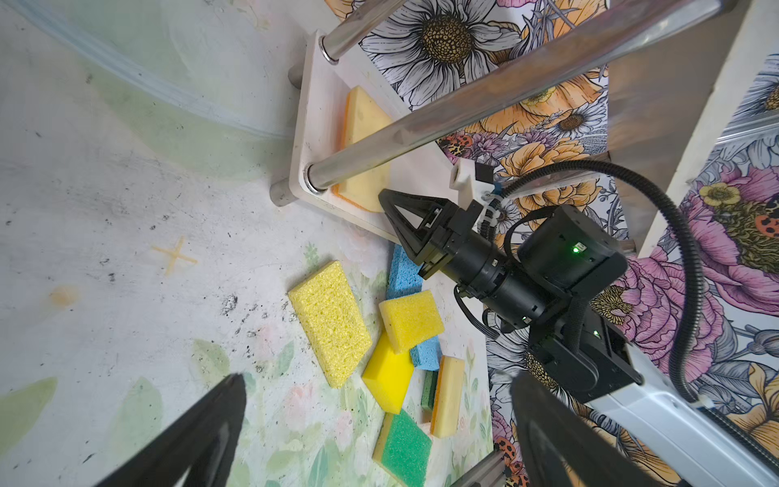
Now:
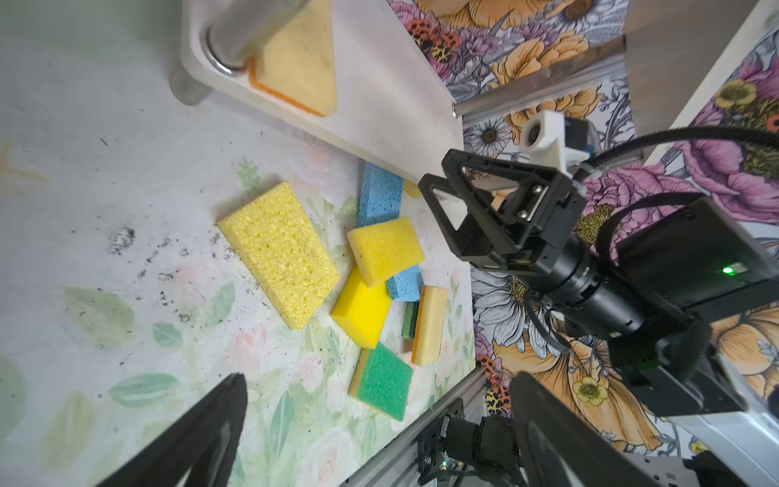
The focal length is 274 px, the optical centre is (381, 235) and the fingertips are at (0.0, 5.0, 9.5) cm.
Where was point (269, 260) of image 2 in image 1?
[322, 324]
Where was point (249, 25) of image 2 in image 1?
[341, 168]
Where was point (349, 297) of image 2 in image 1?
[378, 361]
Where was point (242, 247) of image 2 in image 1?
[304, 313]
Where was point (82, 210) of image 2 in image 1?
[211, 283]
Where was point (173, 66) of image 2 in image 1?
[273, 181]
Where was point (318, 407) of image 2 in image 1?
[347, 467]
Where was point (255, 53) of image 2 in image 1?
[340, 182]
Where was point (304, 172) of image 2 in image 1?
[349, 252]
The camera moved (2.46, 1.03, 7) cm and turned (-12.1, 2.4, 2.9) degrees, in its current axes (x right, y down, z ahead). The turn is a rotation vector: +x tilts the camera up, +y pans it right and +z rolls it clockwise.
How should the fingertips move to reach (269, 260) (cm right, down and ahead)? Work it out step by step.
Same point in image 1: (322, 324)
Lens distortion: small
Corrected for the turn = (322, 324) rotated by (12.1, -2.4, -2.9) degrees = (316, 267)
Shift in x = 316 − 269 = 47 px
Pixels from centre = 316 − 381 = -65 px
Depth = (focal length × move right − pixels from centre × move ahead) / shift = (274 × 2.46 − (-65) × 7) / 47 = (674.04 − (-455)) / 47 = 1129.04 / 47 = 24.0 cm
Right of the camera ≈ -9.8 cm
Down from the camera ≈ 2.0 cm
From the fingertips = (right, down, depth) − fingertips = (-9.8, 2.0, 24.0) − (0.0, 5.0, 9.5) = (-9.8, -3.0, 14.5) cm
Would closing now pinch that exact spot? no
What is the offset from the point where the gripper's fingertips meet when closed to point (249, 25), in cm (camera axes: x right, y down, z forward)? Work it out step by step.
Same point in image 1: (341, 168)
Lens distortion: small, but non-square pixels can throw off triangulation
Depth ≈ 15.7 cm
Right of the camera ≈ -7.5 cm
Down from the camera ≈ -11.3 cm
From the fingertips = (right, down, depth) − fingertips = (-7.5, -11.3, 15.7) − (0.0, 5.0, 9.5) = (-7.5, -16.3, 6.2) cm
Would closing now pinch that exact spot? no
